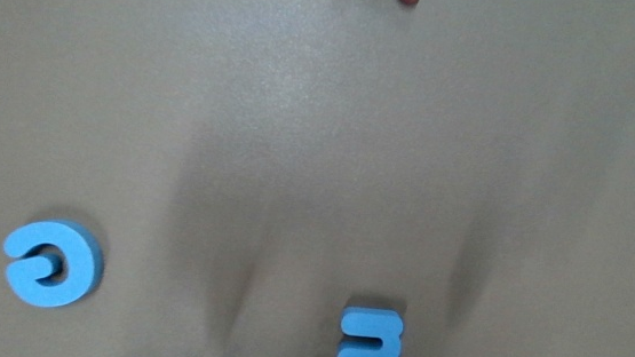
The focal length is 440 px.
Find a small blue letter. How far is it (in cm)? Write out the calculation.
Position in the image: (29, 275)
Opposite edges: (50, 221), (57, 306)
Apparent span = sqrt((57 - 50)^2 + (306 - 221)^2) = 85 px
True span ≈ 3.1 cm
Distance = focal length * true span / apparent span = 440 * 3.1 / 85 = 16.0 cm
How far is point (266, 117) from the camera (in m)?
0.161
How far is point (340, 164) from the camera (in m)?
0.165
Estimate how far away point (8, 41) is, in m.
0.153
